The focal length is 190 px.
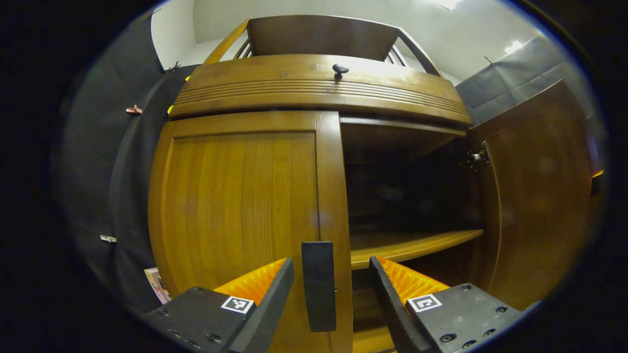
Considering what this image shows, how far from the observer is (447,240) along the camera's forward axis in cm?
23.9

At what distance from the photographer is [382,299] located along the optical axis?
0.085 meters

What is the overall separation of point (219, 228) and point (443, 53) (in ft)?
9.802

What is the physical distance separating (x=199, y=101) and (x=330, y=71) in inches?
8.79

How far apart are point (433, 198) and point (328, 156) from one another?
348 mm

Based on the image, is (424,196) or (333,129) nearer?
(333,129)

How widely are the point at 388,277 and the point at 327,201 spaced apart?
11.9 cm

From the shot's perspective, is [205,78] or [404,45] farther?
[404,45]

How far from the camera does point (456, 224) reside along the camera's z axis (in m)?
0.299

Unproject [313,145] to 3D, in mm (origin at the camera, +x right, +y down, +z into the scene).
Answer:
(-1, -45, 224)

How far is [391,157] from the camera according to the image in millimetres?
494

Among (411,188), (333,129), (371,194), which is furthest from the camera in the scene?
(371,194)

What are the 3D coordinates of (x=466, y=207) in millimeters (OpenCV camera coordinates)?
(311, 76, 273)

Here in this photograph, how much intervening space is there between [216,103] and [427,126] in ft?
1.134

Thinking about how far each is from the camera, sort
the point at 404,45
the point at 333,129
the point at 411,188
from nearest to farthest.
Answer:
the point at 333,129
the point at 411,188
the point at 404,45

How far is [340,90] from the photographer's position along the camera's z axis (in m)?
0.245

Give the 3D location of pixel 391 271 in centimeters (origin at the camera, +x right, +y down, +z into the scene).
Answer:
(5.6, 8.2, 11.0)

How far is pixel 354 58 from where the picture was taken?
27.7 centimetres

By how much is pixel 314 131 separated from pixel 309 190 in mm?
87

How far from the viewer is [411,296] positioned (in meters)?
0.071

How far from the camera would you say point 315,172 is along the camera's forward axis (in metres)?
0.215

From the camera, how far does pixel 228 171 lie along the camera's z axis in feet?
0.682
